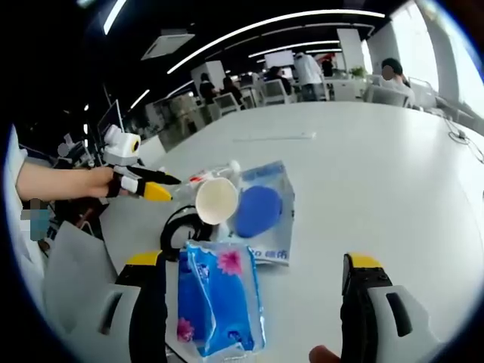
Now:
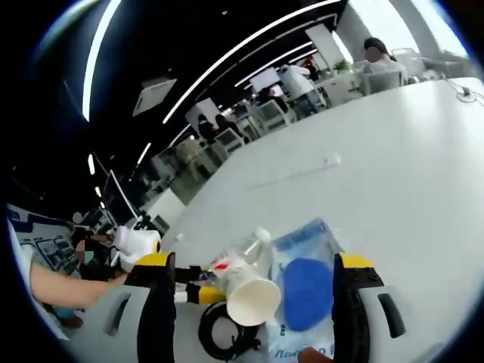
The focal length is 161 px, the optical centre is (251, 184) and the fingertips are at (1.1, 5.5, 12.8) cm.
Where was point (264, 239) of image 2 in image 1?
[235, 169]
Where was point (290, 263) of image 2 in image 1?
[249, 188]
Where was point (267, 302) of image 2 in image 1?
[226, 204]
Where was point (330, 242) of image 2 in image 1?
[283, 179]
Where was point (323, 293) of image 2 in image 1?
[269, 212]
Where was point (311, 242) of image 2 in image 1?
[270, 177]
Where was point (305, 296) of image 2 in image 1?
[255, 211]
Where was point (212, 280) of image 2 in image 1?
[187, 189]
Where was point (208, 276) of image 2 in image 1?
[183, 187]
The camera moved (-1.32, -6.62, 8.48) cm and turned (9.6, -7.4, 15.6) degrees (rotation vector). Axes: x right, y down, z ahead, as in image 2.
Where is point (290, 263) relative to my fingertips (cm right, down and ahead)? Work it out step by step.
Same point in image 1: (249, 188)
Lens distortion: too large to triangulate
Depth: about 22.0 cm
Right of the camera: about 5.8 cm
Down from the camera: about 12.1 cm
From the fingertips = (right, down, depth) - fingertips = (5.8, 12.1, 22.0) - (1.1, 5.5, 12.8) = (4.7, 6.6, 9.2) cm
If I closed now, would that point be between the fingertips? no
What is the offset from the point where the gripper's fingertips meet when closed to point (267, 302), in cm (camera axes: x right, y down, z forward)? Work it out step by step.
Same point in image 1: (226, 204)
Lens distortion: too large to triangulate
Depth: about 15.8 cm
Right of the camera: about 1.9 cm
Down from the camera: about 14.6 cm
From the fingertips = (right, down, depth) - fingertips = (1.9, 14.6, 15.8) - (1.1, 5.5, 12.8) = (0.8, 9.1, 3.0) cm
If I closed now, would that point be between the fingertips? no
